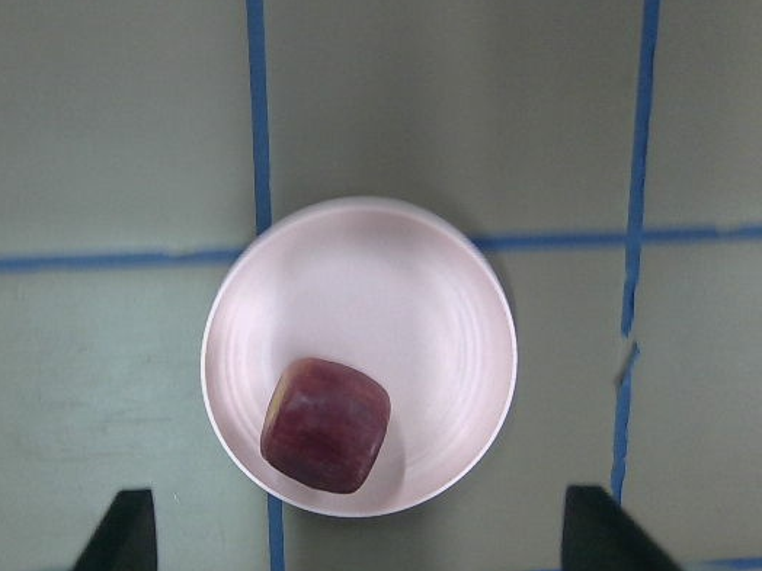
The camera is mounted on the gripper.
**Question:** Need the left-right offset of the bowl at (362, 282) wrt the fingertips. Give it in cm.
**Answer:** Right by 1.7 centimetres.

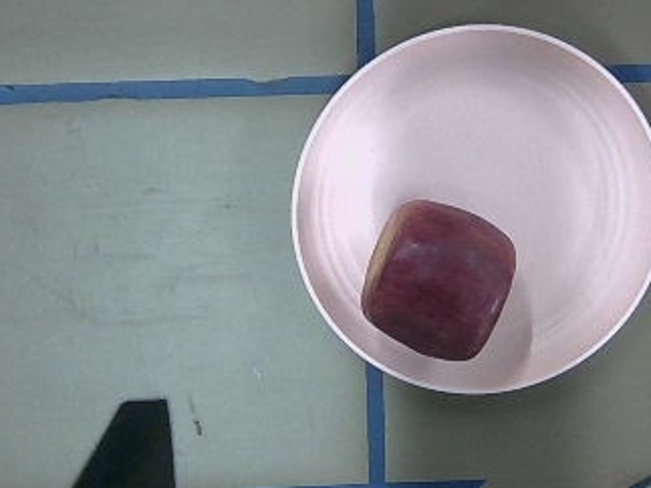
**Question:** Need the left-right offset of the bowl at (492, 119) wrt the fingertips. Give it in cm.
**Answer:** Right by 3.8 centimetres.

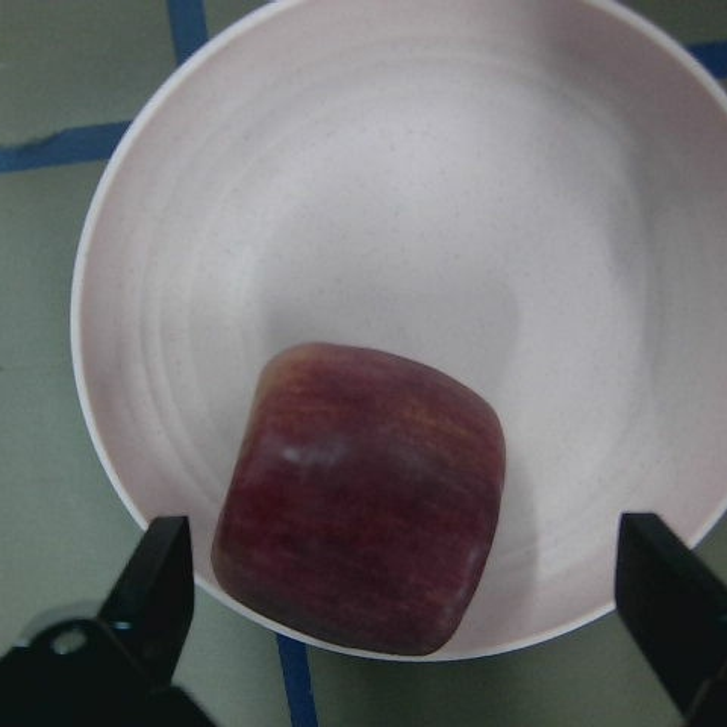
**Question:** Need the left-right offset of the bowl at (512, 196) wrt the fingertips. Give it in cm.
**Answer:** Right by 3.3 centimetres.

